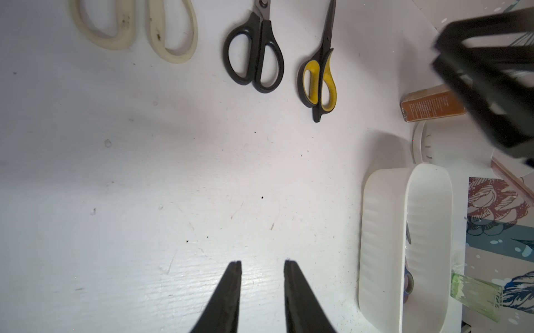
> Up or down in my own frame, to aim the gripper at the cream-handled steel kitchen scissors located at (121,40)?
It's up.
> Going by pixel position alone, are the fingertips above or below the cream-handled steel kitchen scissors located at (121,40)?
The fingertips appear below the cream-handled steel kitchen scissors located at (121,40) in the image.
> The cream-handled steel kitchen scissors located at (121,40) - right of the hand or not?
no
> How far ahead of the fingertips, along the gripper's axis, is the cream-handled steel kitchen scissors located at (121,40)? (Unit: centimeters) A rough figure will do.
10 centimeters ahead.
